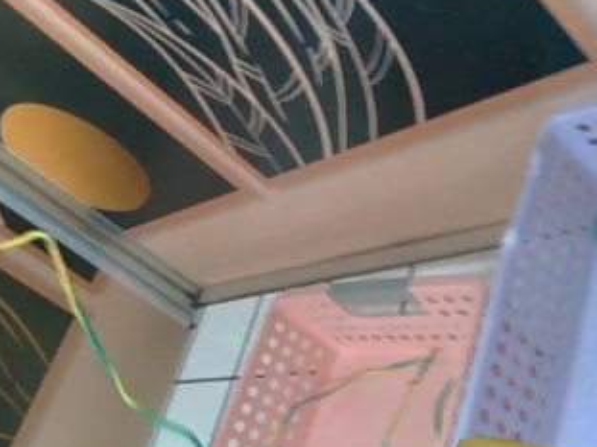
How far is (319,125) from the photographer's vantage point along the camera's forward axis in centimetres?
62.8

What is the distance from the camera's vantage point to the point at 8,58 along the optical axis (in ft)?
2.19

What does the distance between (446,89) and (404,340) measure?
197 mm

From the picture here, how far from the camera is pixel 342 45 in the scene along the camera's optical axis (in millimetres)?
547

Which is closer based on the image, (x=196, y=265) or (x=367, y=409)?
(x=367, y=409)

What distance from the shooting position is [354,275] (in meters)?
0.76

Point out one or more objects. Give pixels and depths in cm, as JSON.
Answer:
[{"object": "lilac basket", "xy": [544, 273], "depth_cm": 51.5}]

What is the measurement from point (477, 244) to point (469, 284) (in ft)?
0.54

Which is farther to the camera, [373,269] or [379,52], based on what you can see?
[373,269]

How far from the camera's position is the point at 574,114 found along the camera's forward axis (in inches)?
20.81

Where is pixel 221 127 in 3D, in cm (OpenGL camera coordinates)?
(-6.9, 8.5, -66.6)

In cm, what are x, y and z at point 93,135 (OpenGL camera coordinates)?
(-20.5, 8.8, -73.7)

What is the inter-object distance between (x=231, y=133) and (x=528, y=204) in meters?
0.27

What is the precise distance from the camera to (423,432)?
567 mm

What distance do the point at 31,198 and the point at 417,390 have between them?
1.596ft

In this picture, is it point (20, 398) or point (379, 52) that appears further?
point (20, 398)

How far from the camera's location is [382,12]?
0.51 meters

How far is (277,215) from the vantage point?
76.3 cm
